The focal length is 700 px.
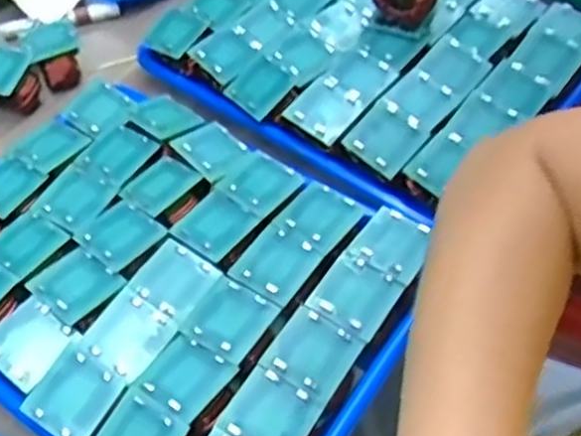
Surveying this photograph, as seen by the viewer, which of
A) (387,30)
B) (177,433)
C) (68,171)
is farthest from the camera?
(387,30)

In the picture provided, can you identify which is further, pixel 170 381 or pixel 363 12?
pixel 363 12

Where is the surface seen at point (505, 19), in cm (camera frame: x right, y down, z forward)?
(17.0, -15.9, 57.0)

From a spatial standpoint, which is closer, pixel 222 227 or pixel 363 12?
pixel 222 227

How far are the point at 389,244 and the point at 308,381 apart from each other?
0.349ft

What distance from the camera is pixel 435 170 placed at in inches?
19.10

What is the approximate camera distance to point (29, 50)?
590 millimetres

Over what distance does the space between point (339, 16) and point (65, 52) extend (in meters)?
0.240

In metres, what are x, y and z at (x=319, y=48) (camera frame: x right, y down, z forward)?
(0.023, -0.141, 0.585)

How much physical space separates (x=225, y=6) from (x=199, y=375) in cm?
37.4

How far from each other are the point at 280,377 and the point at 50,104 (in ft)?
1.237

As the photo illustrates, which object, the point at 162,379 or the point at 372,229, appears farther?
the point at 372,229

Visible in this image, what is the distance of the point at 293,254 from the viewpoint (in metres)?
0.448

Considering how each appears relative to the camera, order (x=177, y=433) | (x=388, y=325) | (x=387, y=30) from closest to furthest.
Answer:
(x=177, y=433) < (x=388, y=325) < (x=387, y=30)

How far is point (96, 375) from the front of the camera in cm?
39.8

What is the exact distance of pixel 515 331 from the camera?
31.0cm

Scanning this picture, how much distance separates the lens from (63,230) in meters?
0.472

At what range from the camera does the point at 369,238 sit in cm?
45.2

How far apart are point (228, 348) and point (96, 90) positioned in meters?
0.257

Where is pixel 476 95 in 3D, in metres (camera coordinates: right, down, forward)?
(0.132, -0.088, 0.511)

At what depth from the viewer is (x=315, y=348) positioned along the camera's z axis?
40.9 cm

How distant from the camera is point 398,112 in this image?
1.701ft

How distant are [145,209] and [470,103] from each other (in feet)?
0.791
